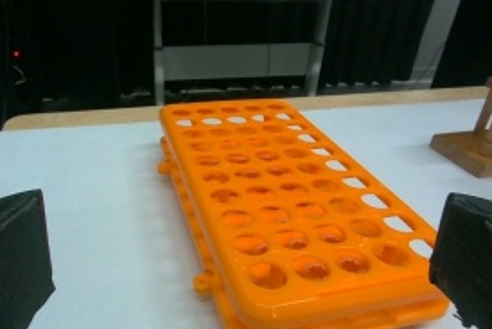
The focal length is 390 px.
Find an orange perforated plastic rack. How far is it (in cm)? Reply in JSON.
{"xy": [315, 243], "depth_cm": 20.3}
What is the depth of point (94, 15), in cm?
155.0
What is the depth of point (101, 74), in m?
1.69
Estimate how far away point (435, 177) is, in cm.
36.2
